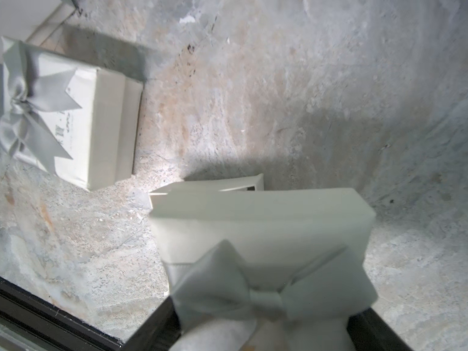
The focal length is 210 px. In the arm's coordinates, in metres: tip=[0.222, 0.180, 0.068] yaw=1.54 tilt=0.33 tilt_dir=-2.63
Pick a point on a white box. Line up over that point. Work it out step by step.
White box: pixel (95, 131)
Where the gripper would land: (260, 297)
Error right in the image ≈ -0.111 m
Error up in the image ≈ 0.071 m
Image right, in the arm's axes = (cos(yaw), sin(yaw)) = (cos(1.54), sin(1.54)) = (0.031, 1.000)
Image up, in the arm's axes = (-sin(yaw), cos(yaw)) = (-1.000, 0.031)
Move = error right × image right + error up × image up = -0.111 × (0.031, 1.000) + 0.071 × (-1.000, 0.031) = (-0.074, -0.109) m
Goal = tip + move = (0.222, 0.180) + (-0.074, -0.109) = (0.148, 0.071) m
Length of the move = √((-0.074)² + (-0.109)²) = 0.132 m
Lined up already (within 0.02 m)? 0.132 ≥ 0.02, so no
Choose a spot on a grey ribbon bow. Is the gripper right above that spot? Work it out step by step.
Grey ribbon bow: pixel (330, 290)
Where the gripper would land: (260, 297)
Error right in the image ≈ 0.026 m
Error up in the image ≈ 0.024 m
Image right, in the arm's axes = (cos(yaw), sin(yaw)) = (cos(1.54), sin(1.54)) = (0.031, 1.000)
Image up, in the arm's axes = (-sin(yaw), cos(yaw)) = (-1.000, 0.031)
Move = error right × image right + error up × image up = 0.026 × (0.031, 1.000) + 0.024 × (-1.000, 0.031) = (-0.023, 0.027) m
Goal = tip + move = (0.222, 0.180) + (-0.023, 0.027) = (0.199, 0.207) m
Length of the move = √((-0.023)² + 0.027²) = 0.035 m
Lined up (within 0.02 m)? 0.035 ≥ 0.02, so no
